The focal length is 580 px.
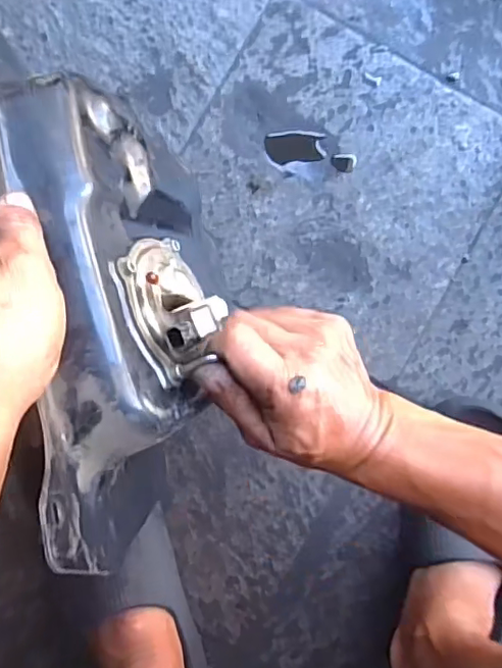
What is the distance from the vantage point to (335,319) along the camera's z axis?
36.6 centimetres

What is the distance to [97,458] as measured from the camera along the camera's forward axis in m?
0.306

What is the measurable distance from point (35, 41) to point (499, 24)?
46.5 centimetres

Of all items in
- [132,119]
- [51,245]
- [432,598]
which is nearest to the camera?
[51,245]

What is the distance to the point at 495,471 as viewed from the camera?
339 millimetres

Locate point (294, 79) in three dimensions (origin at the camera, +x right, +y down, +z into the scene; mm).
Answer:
(43, -258, 549)

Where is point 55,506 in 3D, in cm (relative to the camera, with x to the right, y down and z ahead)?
(-8.9, 7.4, 26.9)

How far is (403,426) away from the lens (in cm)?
36.6

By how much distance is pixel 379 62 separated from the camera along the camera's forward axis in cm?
55.1

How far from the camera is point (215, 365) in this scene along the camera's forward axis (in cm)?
32.1

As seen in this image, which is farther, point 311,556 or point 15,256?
point 311,556

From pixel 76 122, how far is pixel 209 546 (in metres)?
0.438

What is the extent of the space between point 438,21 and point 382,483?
45.4 centimetres

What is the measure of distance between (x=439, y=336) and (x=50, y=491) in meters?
0.430

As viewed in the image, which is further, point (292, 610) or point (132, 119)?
point (292, 610)

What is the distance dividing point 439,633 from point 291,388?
12.07 inches

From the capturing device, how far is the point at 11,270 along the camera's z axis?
250 millimetres

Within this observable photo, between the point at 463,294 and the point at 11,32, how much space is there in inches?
20.45

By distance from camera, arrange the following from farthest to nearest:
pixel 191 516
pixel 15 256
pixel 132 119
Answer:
pixel 191 516 > pixel 132 119 > pixel 15 256

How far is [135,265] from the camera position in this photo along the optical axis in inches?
12.74

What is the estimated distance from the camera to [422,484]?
13.73 inches

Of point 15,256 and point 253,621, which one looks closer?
point 15,256

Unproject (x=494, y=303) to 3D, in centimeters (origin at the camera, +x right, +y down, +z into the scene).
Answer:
(23.8, -3.7, 58.9)
